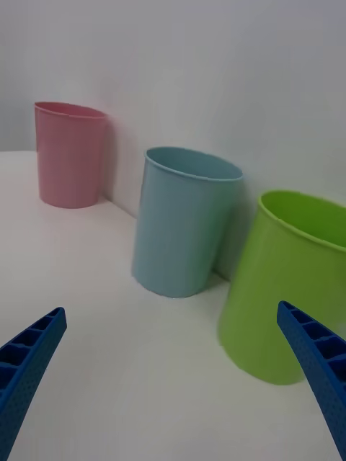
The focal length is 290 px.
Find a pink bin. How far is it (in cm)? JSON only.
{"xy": [70, 148], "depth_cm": 62.6}
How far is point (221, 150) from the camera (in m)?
0.506
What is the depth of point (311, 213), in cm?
40.5
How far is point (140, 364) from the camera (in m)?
0.372
